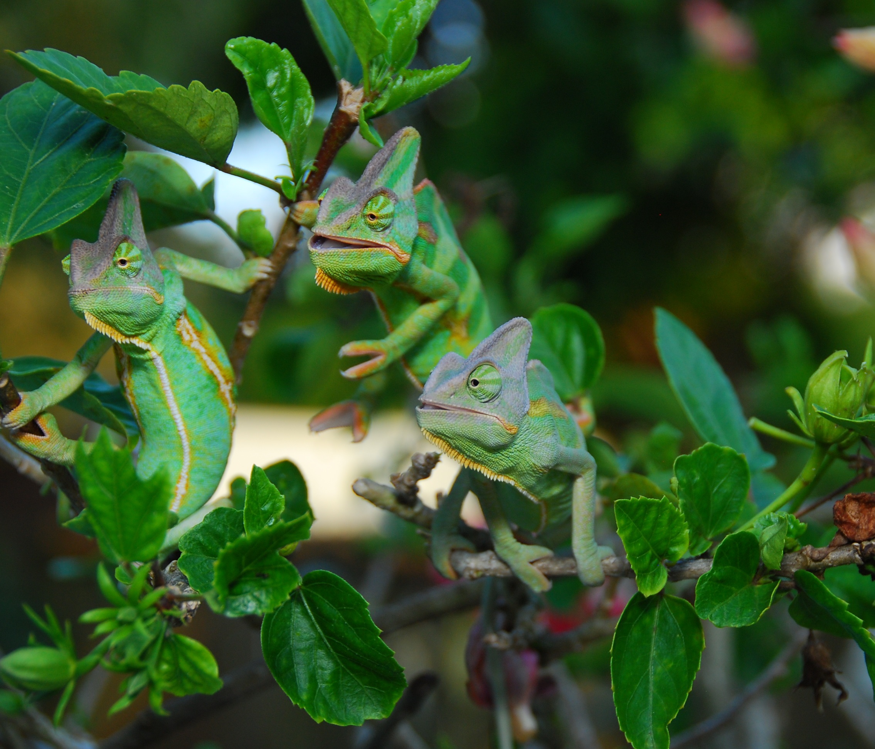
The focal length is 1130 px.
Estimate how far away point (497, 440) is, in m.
0.314
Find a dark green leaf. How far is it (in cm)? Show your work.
Position in the image: (144, 105)
Edge pixels: (13, 56), (234, 138)
Size in pixels = √((234 - 13)² + (138 - 56)²) = 236 px
Real size ≈ 6.3 cm
Distance = focal length · real size / size in pixels = 1130 · 6.3 / 236 = 30.2 cm
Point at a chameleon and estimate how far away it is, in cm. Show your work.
Position in the image: (393, 272)
Edge pixels: (364, 435), (387, 141)
Size in pixels = √((387 - 364)² + (435 - 141)²) = 295 px
Real size ≈ 9.0 cm
Distance = focal length · real size / size in pixels = 1130 · 9.0 / 295 = 34.5 cm
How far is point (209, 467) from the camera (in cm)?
33.9
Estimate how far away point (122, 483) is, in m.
0.274
